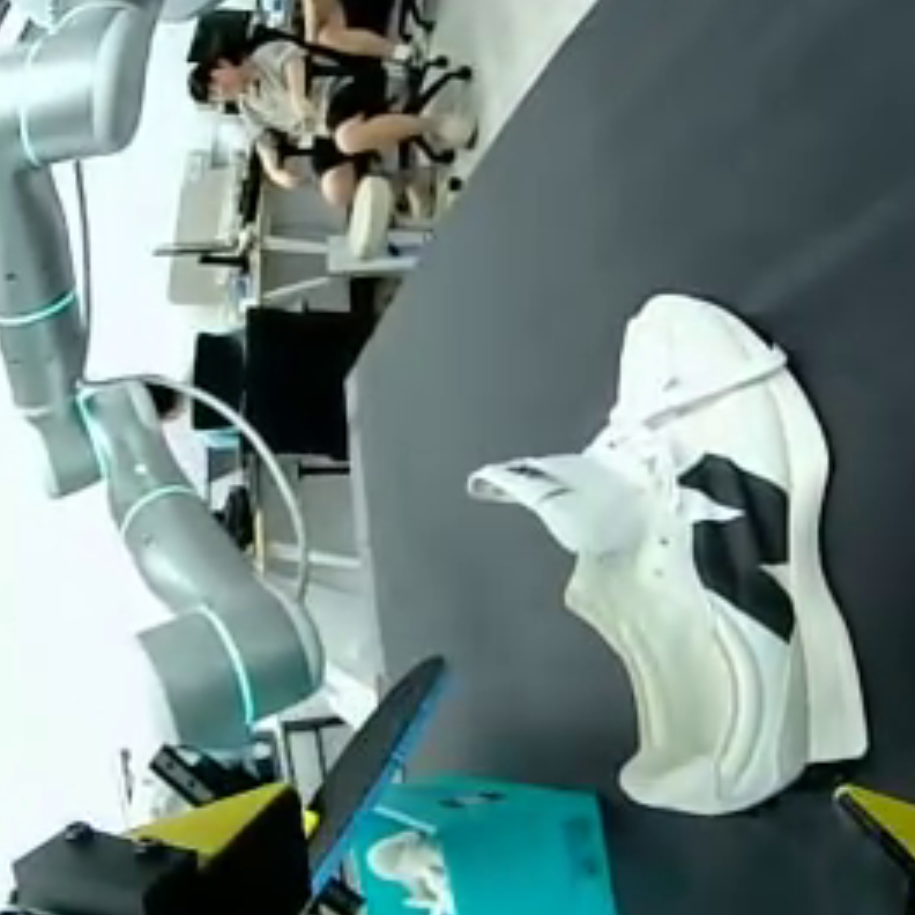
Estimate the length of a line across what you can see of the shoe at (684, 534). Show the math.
Real size: about 20.9 cm
Edge pixels: (617, 404), (805, 767)
Size in the image = sqrt((805 - 617)^2 + (767 - 404)^2) = 409 px
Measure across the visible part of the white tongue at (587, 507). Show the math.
Real size: about 7.1 cm
Edge pixels: (503, 461), (640, 537)
Size in the image = sqrt((640 - 503)^2 + (537 - 461)^2) = 157 px
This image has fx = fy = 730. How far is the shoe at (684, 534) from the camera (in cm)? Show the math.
Distance = focal length * real size / size in the image = 730 * 20.9 / 409 = 37.3 cm
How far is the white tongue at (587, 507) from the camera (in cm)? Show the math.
Distance = focal length * real size / size in the image = 730 * 7.1 / 157 = 33.0 cm
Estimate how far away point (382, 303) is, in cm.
349.0
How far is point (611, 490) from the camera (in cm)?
33.8
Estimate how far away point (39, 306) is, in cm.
51.0
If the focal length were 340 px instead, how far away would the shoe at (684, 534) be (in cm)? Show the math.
Distance = focal length * real size / size in the image = 340 * 20.9 / 409 = 17.4 cm
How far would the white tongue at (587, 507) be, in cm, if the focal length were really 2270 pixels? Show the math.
Distance = focal length * real size / size in the image = 2270 * 7.1 / 157 = 102.7 cm
